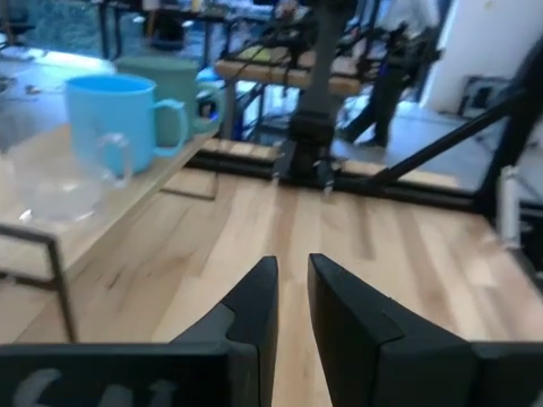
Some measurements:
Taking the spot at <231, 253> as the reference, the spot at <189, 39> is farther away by 389.7cm.
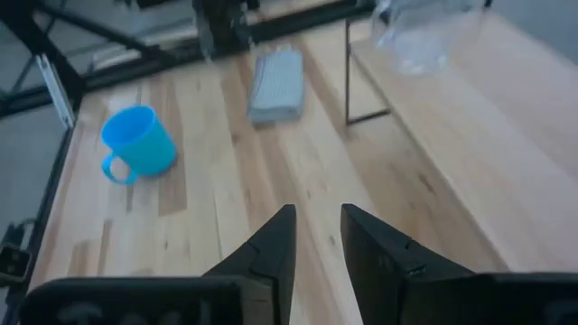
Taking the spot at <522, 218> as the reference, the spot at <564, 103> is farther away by 6.0cm.
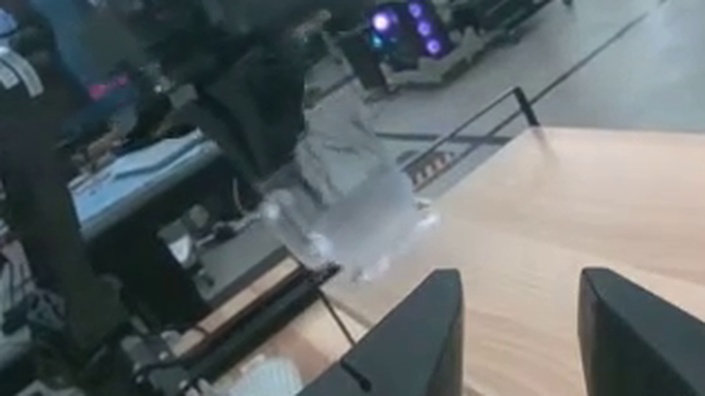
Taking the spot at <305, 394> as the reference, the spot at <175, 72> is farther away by 34.8cm.
